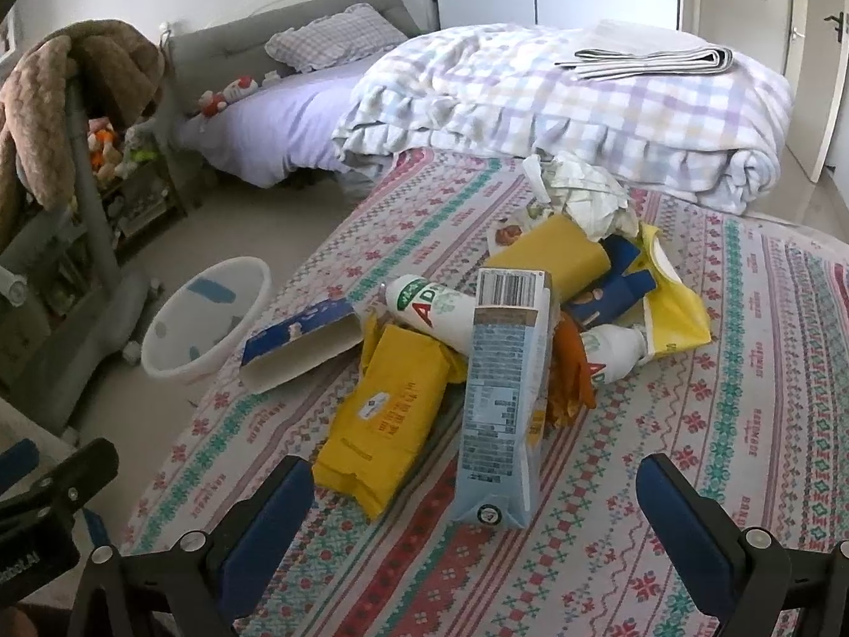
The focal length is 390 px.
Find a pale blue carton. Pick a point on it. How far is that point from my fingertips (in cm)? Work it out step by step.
Where the fingertips would meet: at (481, 454), depth ~ 12.9 cm
Pale blue carton: at (506, 403), depth ~ 16.1 cm
Forward = object depth - fingertip depth = 16.1 - 12.9 = 3.2 cm
Right of the fingertips ~ 1.1 cm
Down from the fingertips ~ -1.3 cm
Total distance = sqrt(forward**2 + right**2 + down**2) = sqrt(3.2**2 + 1.1**2 + (-1.3)**2) = 3.6 cm
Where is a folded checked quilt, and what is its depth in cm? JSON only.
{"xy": [569, 96], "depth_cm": 37.6}
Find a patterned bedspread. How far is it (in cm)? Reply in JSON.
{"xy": [788, 409], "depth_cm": 21.7}
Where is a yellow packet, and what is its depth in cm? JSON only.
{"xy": [387, 415], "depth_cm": 22.2}
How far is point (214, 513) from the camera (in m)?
0.193
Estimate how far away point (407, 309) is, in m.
0.261
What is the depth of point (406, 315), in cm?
26.2
